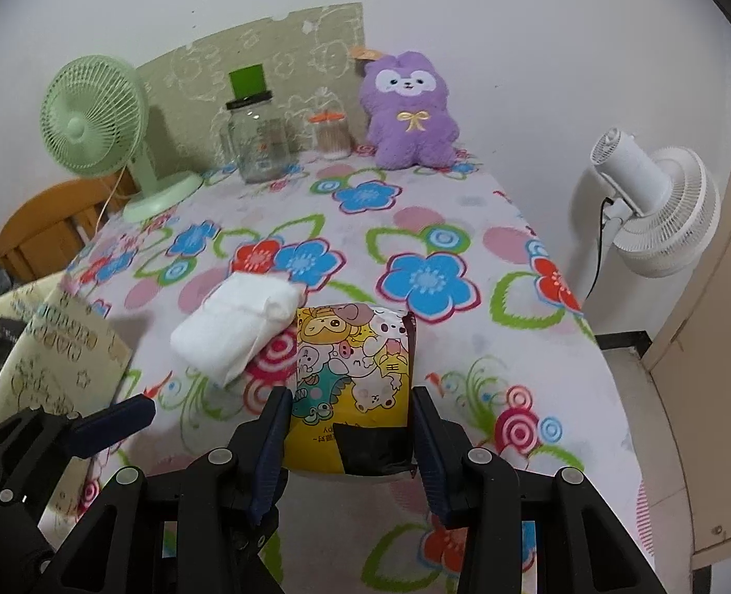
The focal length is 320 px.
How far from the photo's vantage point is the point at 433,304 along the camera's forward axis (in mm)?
232

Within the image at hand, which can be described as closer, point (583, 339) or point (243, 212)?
point (583, 339)

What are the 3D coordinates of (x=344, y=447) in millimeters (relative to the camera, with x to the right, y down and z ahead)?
(-7, 50, 98)

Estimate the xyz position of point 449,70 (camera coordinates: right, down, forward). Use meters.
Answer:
(0.153, -0.400, 0.447)

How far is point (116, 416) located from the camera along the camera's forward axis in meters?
0.110

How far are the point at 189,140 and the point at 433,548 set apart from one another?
2.362 feet

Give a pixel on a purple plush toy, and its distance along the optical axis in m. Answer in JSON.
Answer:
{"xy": [409, 109], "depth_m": 0.397}

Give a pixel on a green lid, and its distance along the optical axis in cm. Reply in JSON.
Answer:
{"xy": [247, 82], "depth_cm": 35.9}

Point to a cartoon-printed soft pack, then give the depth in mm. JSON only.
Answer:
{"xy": [352, 374], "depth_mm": 115}

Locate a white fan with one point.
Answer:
(658, 208)

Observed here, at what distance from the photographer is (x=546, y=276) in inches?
9.68

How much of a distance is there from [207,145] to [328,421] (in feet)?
2.093

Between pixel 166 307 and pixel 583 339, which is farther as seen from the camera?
pixel 166 307

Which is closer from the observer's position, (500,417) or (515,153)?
(500,417)

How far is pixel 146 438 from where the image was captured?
0.536 ft

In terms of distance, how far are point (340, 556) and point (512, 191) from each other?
2.223 ft

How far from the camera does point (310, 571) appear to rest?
4.28 inches

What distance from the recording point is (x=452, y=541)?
116 mm

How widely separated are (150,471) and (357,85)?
60.0 centimetres

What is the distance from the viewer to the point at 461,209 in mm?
335

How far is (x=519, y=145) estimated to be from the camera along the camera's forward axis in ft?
1.743

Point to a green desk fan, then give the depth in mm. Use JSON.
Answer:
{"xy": [103, 130], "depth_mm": 296}
